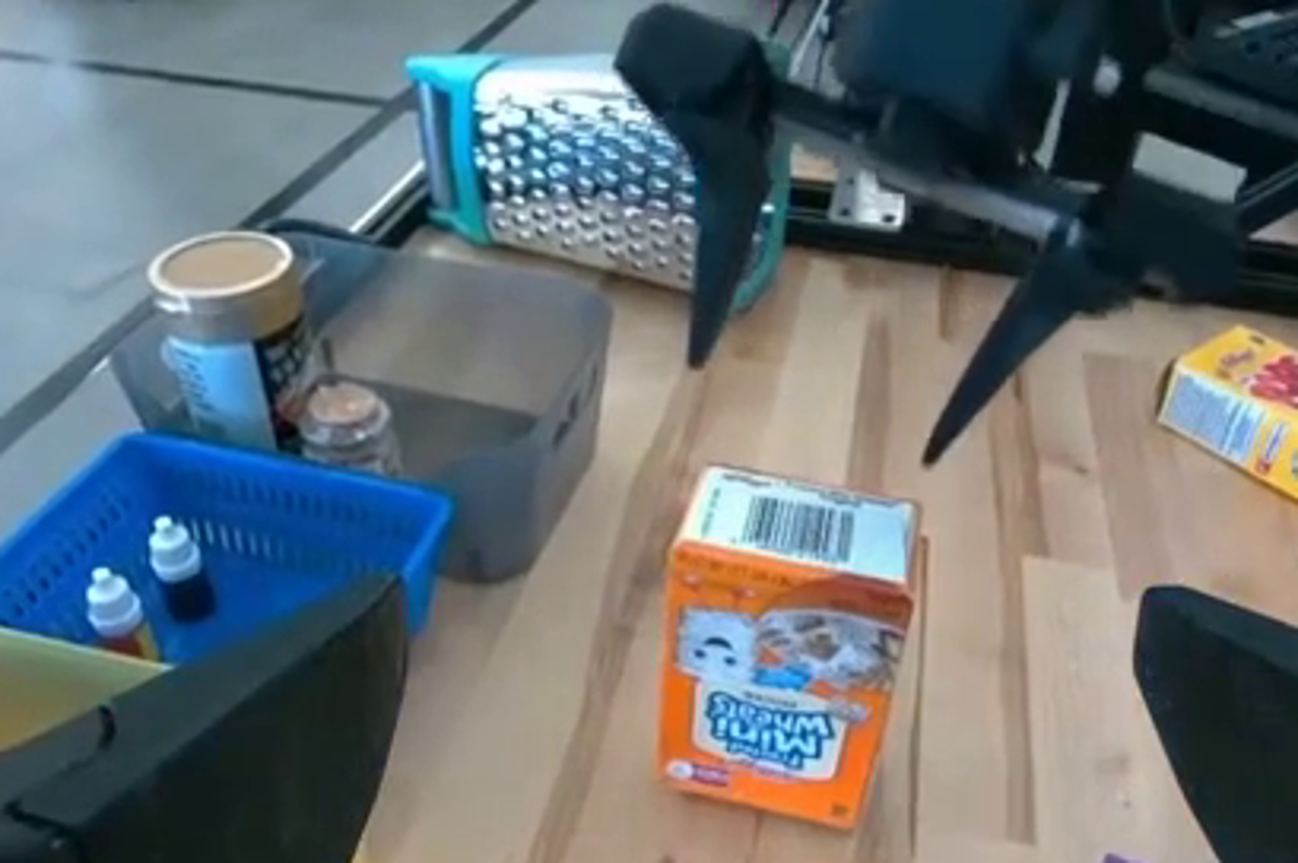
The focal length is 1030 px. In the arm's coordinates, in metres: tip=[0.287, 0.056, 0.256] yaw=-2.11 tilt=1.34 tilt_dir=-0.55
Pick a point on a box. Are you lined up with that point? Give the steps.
Box: at (791, 642)
Going straight down, the gripper lands: below the image
Offset right in the image ≈ 0.027 m
Offset up in the image ≈ 0.148 m
Image right, in the arm's axes = (cos(yaw), sin(yaw)) = (cos(-2.11), sin(-2.11)) = (-0.513, -0.858)
Image up, in the arm's axes = (-sin(yaw), cos(yaw)) = (0.858, -0.513)
Move = offset right * image right + offset up * image up = 0.027 * (-0.513, -0.858) + 0.148 * (0.858, -0.513) = (0.113, -0.099) m
New position = tip + move = (0.287, 0.056) + (0.113, -0.099) = (0.400, -0.043) m
Length of the move = sqrt(0.113^2 + (-0.099)^2) = 0.150 m
Lined up (within 0.02 m)? 0.150 >= 0.02, so no
